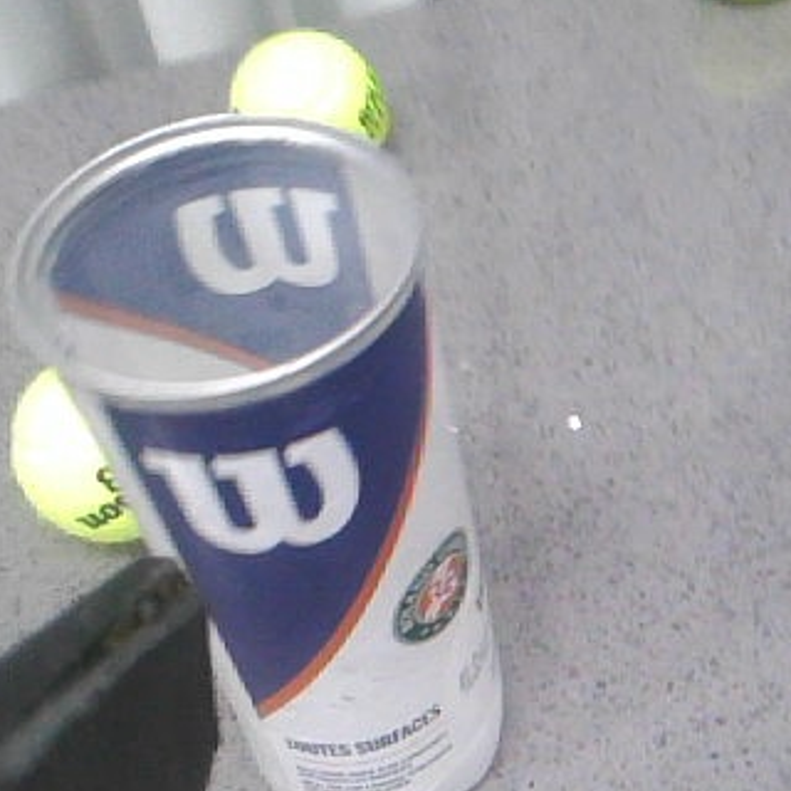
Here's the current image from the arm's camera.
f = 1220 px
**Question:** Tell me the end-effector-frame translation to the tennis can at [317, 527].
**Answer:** Left 39 mm, down 38 mm and forward 105 mm

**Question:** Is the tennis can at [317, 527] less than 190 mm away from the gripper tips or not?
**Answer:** Yes

